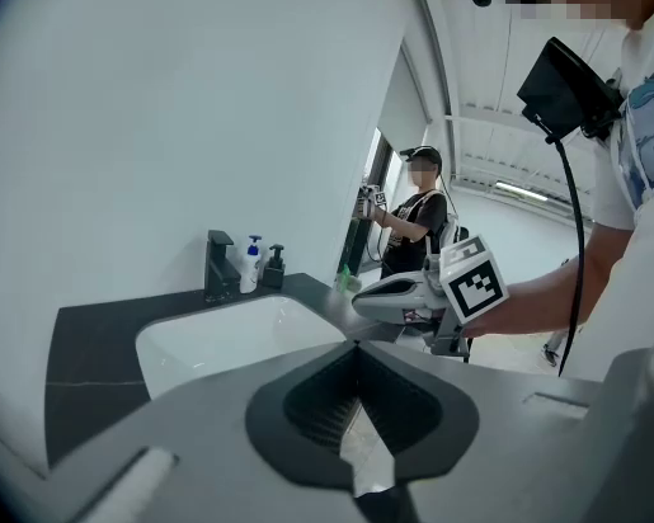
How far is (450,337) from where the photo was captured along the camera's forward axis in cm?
20.9

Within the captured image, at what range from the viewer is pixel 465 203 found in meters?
3.237

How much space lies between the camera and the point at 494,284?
0.504 ft

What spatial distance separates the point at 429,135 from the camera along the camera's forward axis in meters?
1.991

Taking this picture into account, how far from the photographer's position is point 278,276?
0.633 m

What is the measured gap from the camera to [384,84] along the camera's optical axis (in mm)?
750

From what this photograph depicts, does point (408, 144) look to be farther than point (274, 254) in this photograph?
Yes

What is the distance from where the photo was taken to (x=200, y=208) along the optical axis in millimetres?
443

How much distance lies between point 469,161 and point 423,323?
14.080 ft

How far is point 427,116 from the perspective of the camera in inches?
73.30

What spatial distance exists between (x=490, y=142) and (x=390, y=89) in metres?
2.431

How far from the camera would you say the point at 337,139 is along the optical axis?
69.1cm

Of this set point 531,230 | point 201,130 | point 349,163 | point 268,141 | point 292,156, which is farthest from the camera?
point 531,230

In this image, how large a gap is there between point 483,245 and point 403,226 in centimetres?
80.9

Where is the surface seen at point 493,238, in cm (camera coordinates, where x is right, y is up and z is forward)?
(332.1, 44.6, 297.2)

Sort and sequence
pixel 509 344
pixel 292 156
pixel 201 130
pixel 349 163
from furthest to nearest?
pixel 509 344 > pixel 349 163 > pixel 292 156 > pixel 201 130

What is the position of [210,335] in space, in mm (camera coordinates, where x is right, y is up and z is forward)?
(-294, -185, 441)

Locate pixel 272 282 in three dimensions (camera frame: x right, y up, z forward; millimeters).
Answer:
(-182, -70, 638)

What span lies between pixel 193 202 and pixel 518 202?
4827 mm

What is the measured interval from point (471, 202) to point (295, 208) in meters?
4.122

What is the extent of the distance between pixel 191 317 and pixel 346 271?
1064 mm

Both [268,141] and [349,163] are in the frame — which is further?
[349,163]

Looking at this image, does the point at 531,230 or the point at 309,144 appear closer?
the point at 309,144
